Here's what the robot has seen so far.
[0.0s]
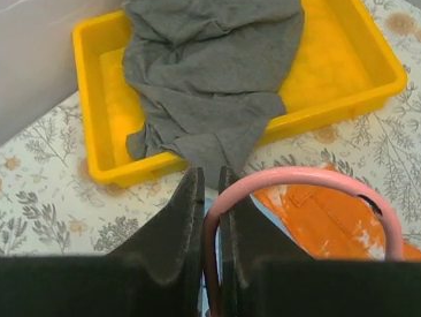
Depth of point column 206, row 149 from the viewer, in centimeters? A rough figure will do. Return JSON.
{"answer_cm": 49}
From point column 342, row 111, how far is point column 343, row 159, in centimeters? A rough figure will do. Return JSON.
{"answer_cm": 6}
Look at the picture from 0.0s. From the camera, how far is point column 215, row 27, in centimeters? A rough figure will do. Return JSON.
{"answer_cm": 56}
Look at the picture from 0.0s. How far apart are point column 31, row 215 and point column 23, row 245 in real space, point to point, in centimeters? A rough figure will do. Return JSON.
{"answer_cm": 4}
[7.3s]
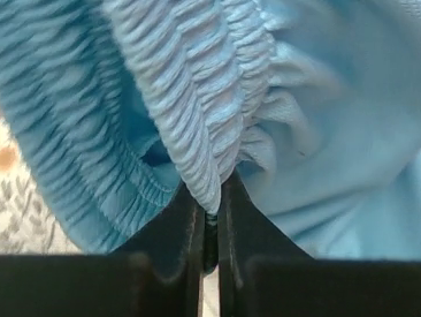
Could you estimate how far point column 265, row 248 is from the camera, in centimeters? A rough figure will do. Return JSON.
{"answer_cm": 8}
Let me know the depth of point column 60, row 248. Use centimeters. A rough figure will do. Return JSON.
{"answer_cm": 43}
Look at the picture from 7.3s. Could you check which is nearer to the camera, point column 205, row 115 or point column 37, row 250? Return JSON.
{"answer": "point column 205, row 115"}
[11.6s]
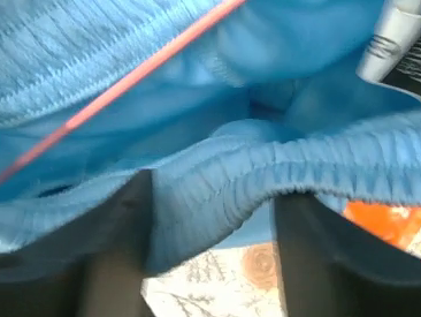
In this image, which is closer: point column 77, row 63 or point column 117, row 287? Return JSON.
{"answer": "point column 117, row 287"}
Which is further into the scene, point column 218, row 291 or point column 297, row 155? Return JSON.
{"answer": "point column 218, row 291"}
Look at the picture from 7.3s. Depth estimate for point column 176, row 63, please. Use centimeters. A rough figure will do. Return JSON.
{"answer_cm": 9}
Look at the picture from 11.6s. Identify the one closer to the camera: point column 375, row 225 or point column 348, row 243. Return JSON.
{"answer": "point column 348, row 243"}
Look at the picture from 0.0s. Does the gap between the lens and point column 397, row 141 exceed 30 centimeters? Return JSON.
{"answer": true}
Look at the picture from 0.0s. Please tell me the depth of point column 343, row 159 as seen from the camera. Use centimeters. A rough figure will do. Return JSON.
{"answer_cm": 53}
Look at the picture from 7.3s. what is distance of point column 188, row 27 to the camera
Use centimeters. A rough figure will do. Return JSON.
{"answer_cm": 10}
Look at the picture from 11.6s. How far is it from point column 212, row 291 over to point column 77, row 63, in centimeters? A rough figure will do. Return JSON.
{"answer_cm": 31}
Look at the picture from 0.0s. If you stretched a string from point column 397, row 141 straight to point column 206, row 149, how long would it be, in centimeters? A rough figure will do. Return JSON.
{"answer_cm": 23}
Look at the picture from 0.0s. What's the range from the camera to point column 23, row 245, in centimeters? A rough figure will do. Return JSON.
{"answer_cm": 55}
